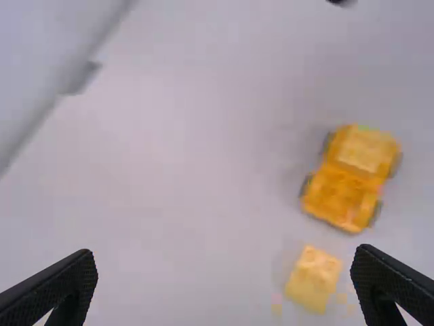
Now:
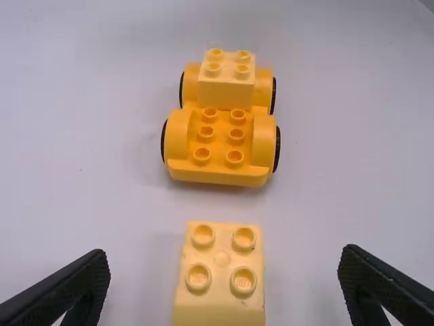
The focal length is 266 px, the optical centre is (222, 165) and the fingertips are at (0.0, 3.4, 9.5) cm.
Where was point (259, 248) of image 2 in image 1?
[336, 272]
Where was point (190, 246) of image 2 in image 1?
[302, 258]
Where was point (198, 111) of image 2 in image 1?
[331, 175]
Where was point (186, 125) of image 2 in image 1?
[320, 185]
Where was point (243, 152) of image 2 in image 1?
[349, 213]
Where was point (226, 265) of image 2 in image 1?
[316, 274]
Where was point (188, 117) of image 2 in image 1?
[323, 180]
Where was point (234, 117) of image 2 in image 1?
[354, 184]
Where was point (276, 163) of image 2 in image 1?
[372, 222]
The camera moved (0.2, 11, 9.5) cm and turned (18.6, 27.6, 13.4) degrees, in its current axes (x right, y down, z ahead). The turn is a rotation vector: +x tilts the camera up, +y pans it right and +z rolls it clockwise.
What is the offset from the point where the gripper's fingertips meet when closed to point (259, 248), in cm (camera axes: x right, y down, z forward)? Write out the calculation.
Same point in image 1: (336, 272)
Lens distortion: small
Corrected for the turn = (336, 272) rotated by (-18.6, -27.6, -13.4) degrees = (243, 353)
Shift in y = 353 − 248 = 105 px
Pixels from centre = 353 − 165 = 188 px
Depth = (focal length × move down − pixels from centre × move ahead) ÷ shift = (266 × 11 − 188 × 9.5) ÷ 105 = (2926 − 1786) ÷ 105 = 1140 ÷ 105 = 10.9 cm
Right of the camera = (x − centre x) × depth ÷ focal length = (259 − 222) × 10.9 ÷ 266 = 1.5 cm
Down from the camera = (y − centre y) × depth ÷ focal length = (248 − 165) × 10.9 ÷ 266 = 3.4 cm
From the fingertips = (right, down, depth) − fingertips = (1.5, 3.4, 10.9) − (0.0, 3.4, 9.5) = (1.5, 0.0, 1.4) cm
Would the fingertips close on that exact spot? maybe
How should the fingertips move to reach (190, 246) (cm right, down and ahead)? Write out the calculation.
Same point in image 1: (302, 258)
Lens distortion: small
Corrected for the turn = (302, 258) rotated by (-18.6, -27.6, -13.4) degrees = (207, 354)
Shift in y = 354 − 246 = 108 px
Pixels from centre = 354 − 165 = 189 px
Depth = (focal length × move down − pixels from centre × move ahead) ÷ shift = (266 × 11 − 189 × 9.5) ÷ 108 = (2926 − 1795.5) ÷ 108 = 1130.5 ÷ 108 = 10.5 cm
Right of the camera = (x − centre x) × depth ÷ focal length = (190 − 222) × 10.5 ÷ 266 = -1.3 cm
Down from the camera = (y − centre y) × depth ÷ focal length = (246 − 165) × 10.5 ÷ 266 = 3.2 cm
From the fingertips = (right, down, depth) − fingertips = (-1.3, 3.2, 10.5) − (0.0, 3.4, 9.5) = (-1.3, -0.2, 1.0) cm
Would the fingertips close on that exact spot? maybe
